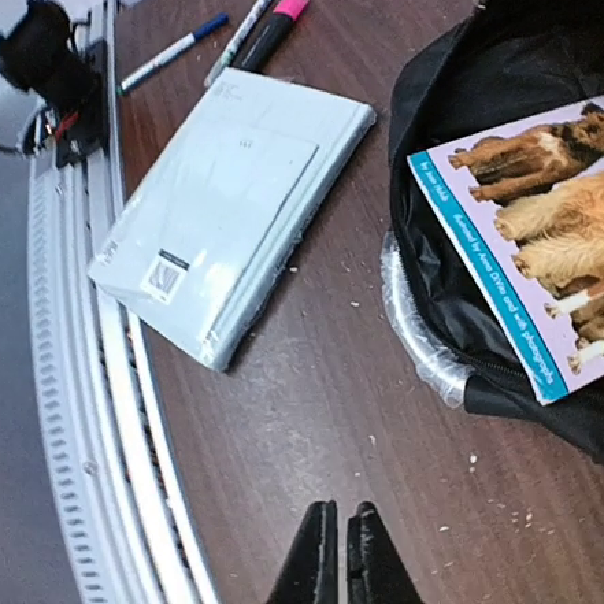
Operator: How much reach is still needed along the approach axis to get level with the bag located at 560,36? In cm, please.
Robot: 24cm more.
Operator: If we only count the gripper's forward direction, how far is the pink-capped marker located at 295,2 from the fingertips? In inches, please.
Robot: Looks like 16in.
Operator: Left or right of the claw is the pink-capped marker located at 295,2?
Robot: Should be left.
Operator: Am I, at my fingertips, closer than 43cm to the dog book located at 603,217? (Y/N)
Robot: Y.
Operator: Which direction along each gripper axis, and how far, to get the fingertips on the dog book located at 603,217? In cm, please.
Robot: Using the gripper's own axes, the move from the fingertips to the dog book located at 603,217 is 13cm to the right, 3cm up and 14cm forward.
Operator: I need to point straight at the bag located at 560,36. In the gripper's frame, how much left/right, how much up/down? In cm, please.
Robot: The sideways and vertical offset from the gripper's axis to the bag located at 560,36 is 15cm to the right and 13cm up.
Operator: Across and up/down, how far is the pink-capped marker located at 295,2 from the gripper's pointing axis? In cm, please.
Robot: In the gripper's frame, pointing the fingers straight at the pink-capped marker located at 295,2 calls for a shift of 4cm to the left and 17cm up.
